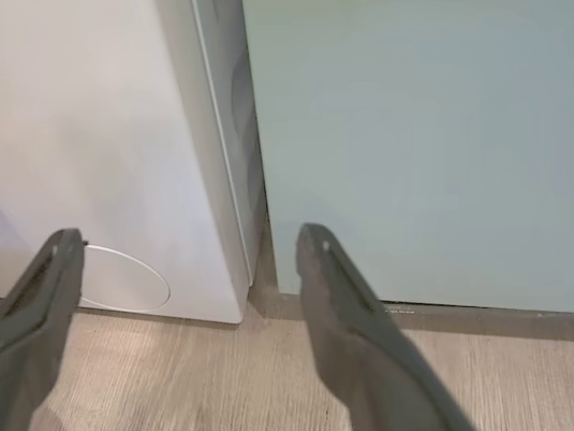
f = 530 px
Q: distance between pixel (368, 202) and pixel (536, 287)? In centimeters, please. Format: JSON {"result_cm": 14.6}
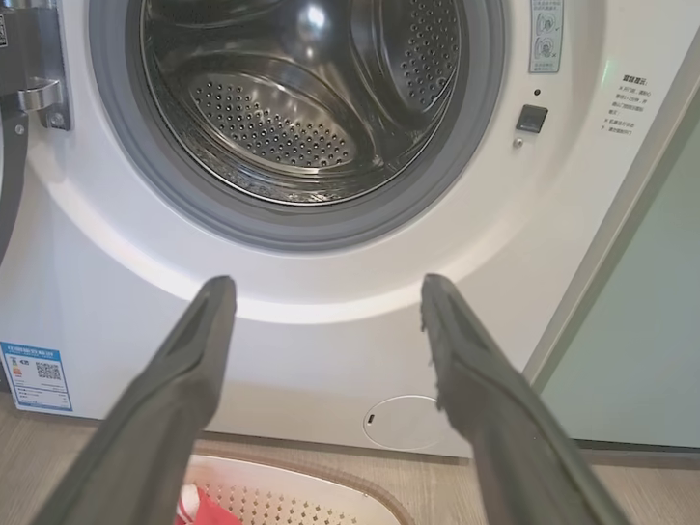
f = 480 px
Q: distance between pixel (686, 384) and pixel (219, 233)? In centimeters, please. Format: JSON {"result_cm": 59.2}
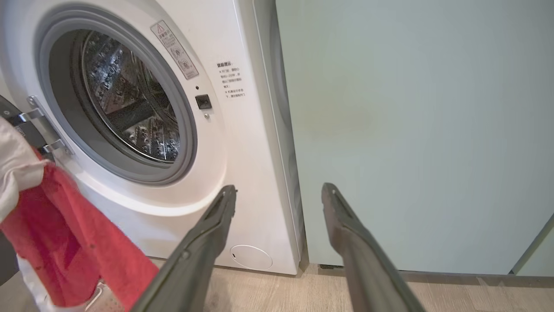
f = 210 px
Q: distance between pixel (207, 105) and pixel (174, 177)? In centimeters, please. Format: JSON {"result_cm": 20.3}
